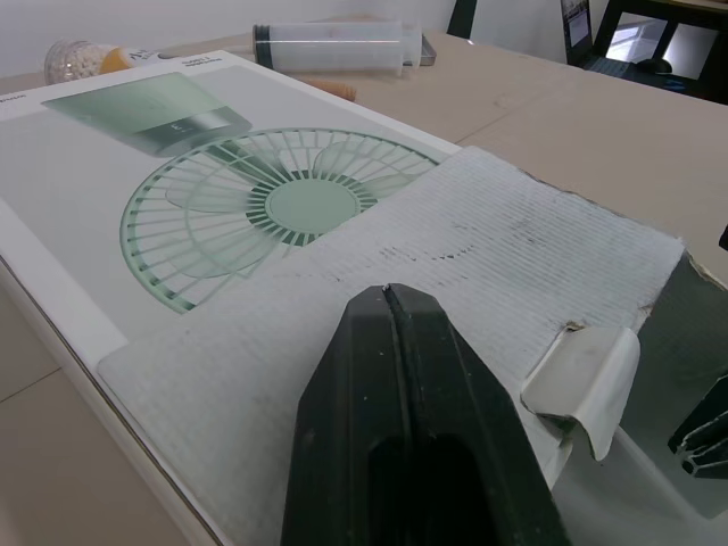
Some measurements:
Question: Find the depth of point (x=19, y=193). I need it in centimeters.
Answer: 14.1 cm

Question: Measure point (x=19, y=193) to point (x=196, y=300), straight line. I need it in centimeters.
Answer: 8.1 cm

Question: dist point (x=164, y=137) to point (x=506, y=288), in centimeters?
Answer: 14.1 cm

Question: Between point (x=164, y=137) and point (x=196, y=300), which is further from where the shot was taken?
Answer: Point (x=164, y=137)

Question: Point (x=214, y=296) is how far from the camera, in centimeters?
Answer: 11.4 cm

